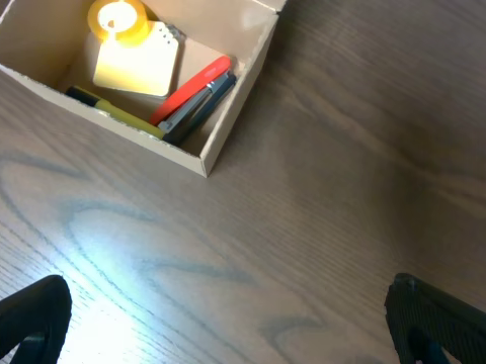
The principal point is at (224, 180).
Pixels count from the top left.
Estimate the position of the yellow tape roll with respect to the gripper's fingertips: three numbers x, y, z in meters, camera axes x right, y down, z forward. (-0.107, -0.194, 0.237)
